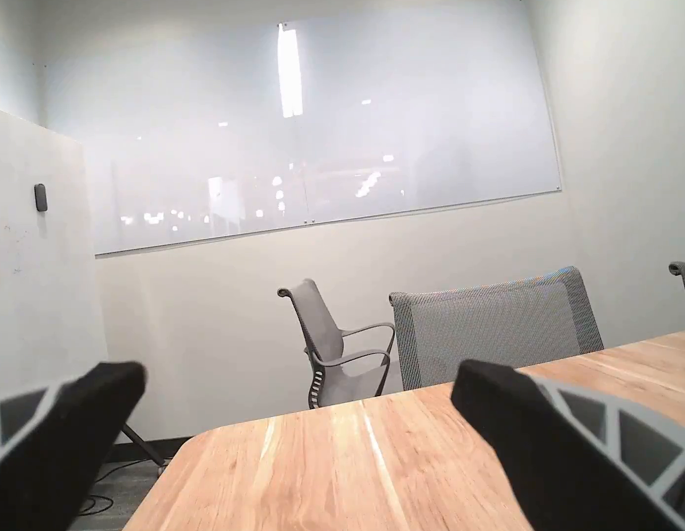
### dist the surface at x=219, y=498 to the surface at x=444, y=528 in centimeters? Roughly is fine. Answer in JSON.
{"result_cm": 28}

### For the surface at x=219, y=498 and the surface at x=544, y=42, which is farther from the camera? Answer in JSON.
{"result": "surface at x=544, y=42"}

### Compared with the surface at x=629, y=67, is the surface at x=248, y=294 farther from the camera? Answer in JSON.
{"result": true}

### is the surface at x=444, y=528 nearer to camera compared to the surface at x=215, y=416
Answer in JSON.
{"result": true}

